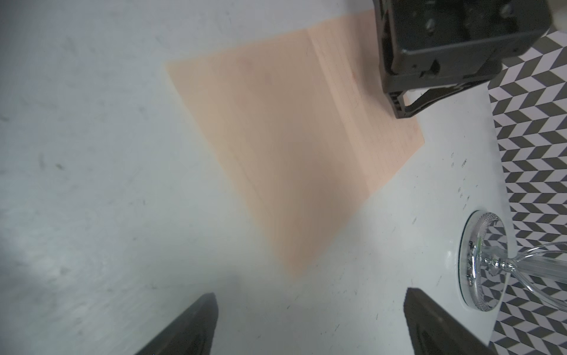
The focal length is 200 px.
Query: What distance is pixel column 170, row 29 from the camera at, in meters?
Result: 0.11 meters.
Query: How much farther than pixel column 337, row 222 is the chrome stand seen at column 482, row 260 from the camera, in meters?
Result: 0.10 meters.
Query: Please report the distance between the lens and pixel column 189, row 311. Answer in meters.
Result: 0.08 meters.
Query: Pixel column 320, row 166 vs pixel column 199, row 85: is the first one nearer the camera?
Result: No.
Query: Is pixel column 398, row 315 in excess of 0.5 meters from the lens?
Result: No.
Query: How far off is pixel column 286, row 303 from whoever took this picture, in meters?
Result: 0.15 meters.
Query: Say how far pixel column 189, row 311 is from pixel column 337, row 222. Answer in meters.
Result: 0.13 meters.
